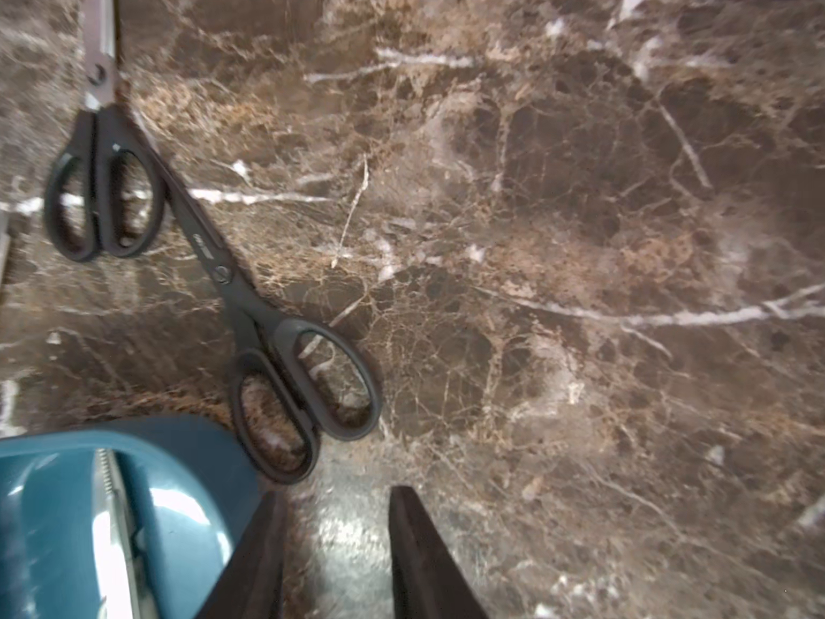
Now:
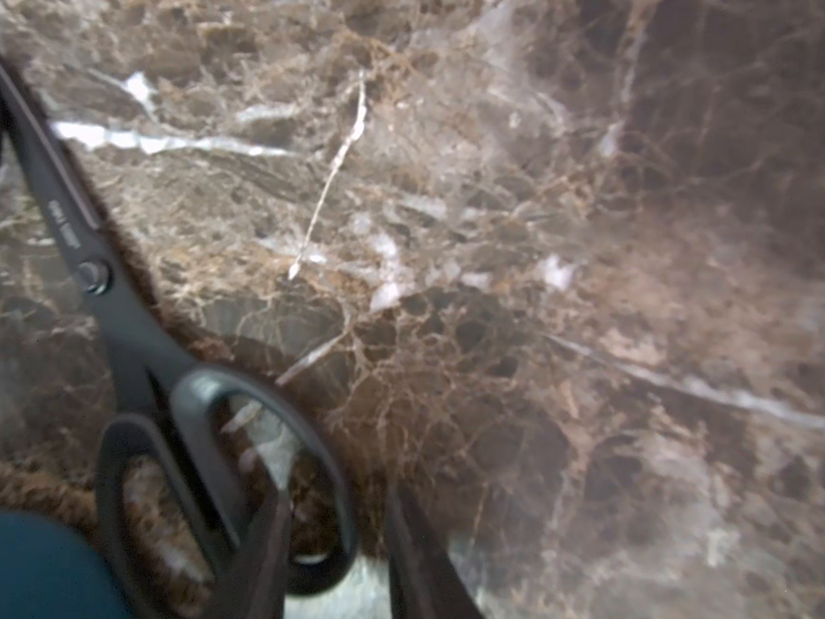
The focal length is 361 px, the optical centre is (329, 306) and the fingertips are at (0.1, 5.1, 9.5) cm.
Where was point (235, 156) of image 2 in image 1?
[297, 202]
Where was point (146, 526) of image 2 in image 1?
[254, 421]
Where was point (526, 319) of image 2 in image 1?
[462, 279]
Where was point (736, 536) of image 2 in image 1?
[582, 385]
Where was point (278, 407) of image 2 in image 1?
[333, 337]
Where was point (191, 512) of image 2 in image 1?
[288, 400]
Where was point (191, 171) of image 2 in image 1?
[273, 212]
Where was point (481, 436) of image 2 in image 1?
[444, 346]
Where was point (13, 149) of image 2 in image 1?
[169, 205]
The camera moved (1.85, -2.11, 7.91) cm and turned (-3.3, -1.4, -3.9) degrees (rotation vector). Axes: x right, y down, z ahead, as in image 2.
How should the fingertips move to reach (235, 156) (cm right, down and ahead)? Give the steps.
Same point in image 1: (297, 202)
Lens distortion: small
Without the rotation = (297, 202) rotated by (3.3, 1.4, 3.9) degrees = (313, 178)
Disparity in x = 313 - 235 = 78 px
Pixels from centre = 313 - 329 = -16 px
Depth = (focal length * move right - pixels from centre * move ahead) / disparity = (361 * 1.85 - (-16) * 7.91) / 78 = (667.85 - (-126.56)) / 78 = 794.41 / 78 = 10.2 cm
Right of the camera: about -2.7 cm
Down from the camera: about -4.0 cm
From the fingertips = (right, down, depth) - fingertips = (-2.7, -4.0, 10.2) - (0.1, 5.1, 9.5) = (-2.8, -9.1, 0.7) cm
Would the fingertips close on that exact spot? no
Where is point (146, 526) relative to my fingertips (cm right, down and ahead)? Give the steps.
Same point in image 1: (254, 421)
Lens distortion: small
Without the rotation = (254, 421) rotated by (3.3, 1.4, 3.9) degrees = (257, 393)
Disparity in y = 393 - 526 = -133 px
Pixels from centre = 393 - 306 = 87 px
Depth = (focal length * move down - pixels from centre * move ahead) / disparity = (361 * (-2.11) - 87 * 7.91) / (-133) = (-761.71 - 688.17) / (-133) = -1449.88 / (-133) = 10.9 cm
Right of the camera: about -5.5 cm
Down from the camera: about 6.2 cm
From the fingertips = (right, down, depth) - fingertips = (-5.5, 6.2, 10.9) - (0.1, 5.1, 9.5) = (-5.6, 1.1, 1.4) cm
Would the fingertips close on that exact spot? no
